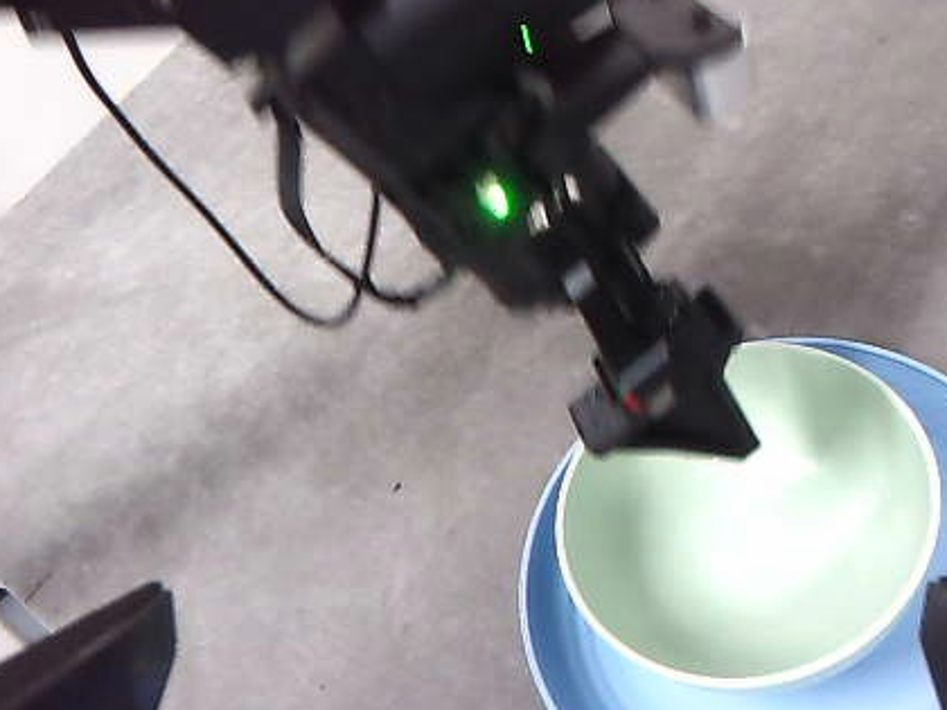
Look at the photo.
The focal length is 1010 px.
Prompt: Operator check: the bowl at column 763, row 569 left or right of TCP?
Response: right

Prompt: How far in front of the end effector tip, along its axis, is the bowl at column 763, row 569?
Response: 23.8 centimeters

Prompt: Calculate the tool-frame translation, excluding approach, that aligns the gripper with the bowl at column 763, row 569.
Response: right 8.4 centimeters and down 14.5 centimeters

